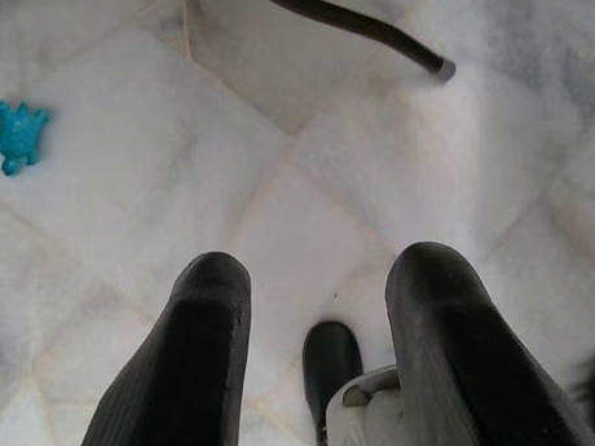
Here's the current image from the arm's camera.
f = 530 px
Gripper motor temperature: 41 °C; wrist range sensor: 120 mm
Depth of the spot at [73, 343] from the viewer in cm?

61.6 centimeters

what is distance of the spot at [533, 374] to the camera
In cm, please.

6.6 centimeters

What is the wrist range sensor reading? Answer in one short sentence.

The wrist range sensor reads 120 mm.

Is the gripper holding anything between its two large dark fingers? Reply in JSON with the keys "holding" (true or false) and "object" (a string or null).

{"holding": false, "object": null}

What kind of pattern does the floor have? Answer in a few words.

Pale marble-like tiles with veining

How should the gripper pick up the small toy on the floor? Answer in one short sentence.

Close the fingers gently around the sides of its body, avoiding the small limbs that stick out.

Need depth of the spot at [515, 40] from the camera. In cm, please.

65.2 centimeters

Let me check the distance from the blue turtle toy near [20, 137] to the spot at [274, 210]. In cm, please.

31.3 centimeters

